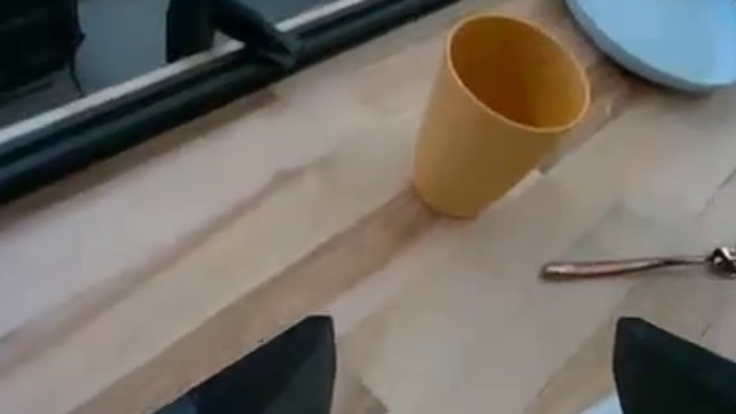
What is the distance between the camera and the spot at pixel (x=240, y=232) in inches? Roughly is fine.

I'd estimate 13in.

What's the distance to the spot at pixel (x=721, y=95) from the camera position in inches? Roughly is fine.

Approximately 20in.

What depth would a depth sensor at the camera report for the spot at pixel (x=12, y=74) in inches? Roughly is fine.

48in from the camera.

How far does the camera sit from the spot at pixel (x=174, y=207) in inches? Roughly is fine.

That's 13in.

Which sits in front relative to the camera, the spot at pixel (x=706, y=354) or the spot at pixel (x=482, y=215)?

Pretty sure it's the spot at pixel (x=706, y=354).

how far away is the spot at pixel (x=405, y=243) from the camera in this shot
Use inches. Roughly is fine.

Looks like 14in.

